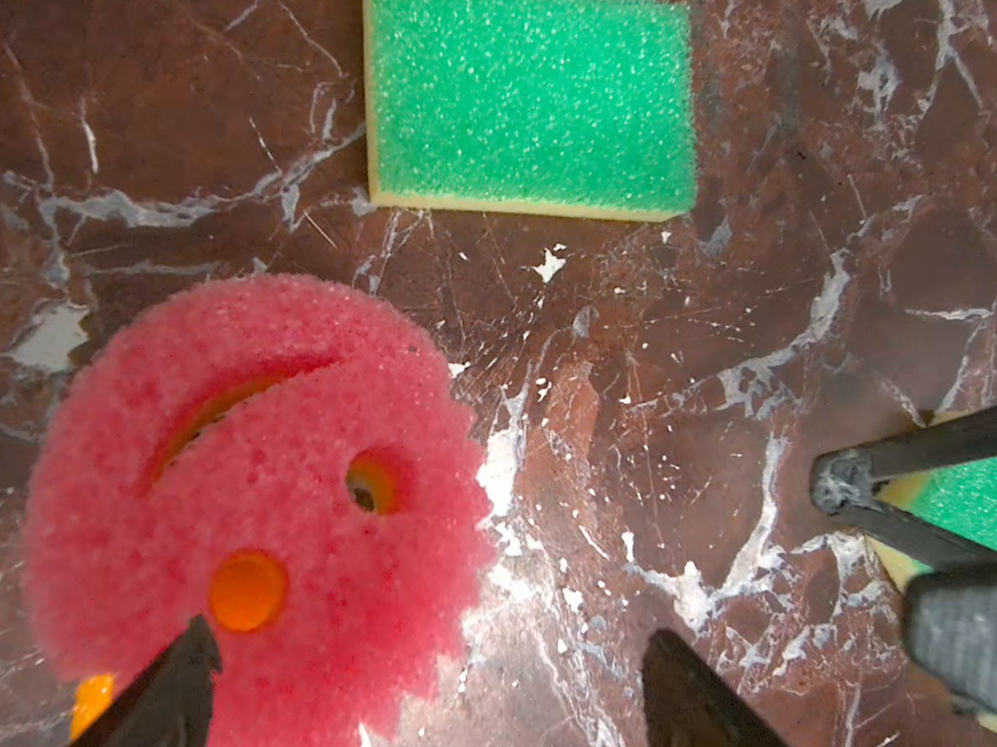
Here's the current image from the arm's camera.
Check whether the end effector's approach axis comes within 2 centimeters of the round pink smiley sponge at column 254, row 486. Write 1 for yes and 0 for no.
0

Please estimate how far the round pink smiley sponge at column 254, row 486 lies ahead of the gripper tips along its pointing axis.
3.2 centimeters.

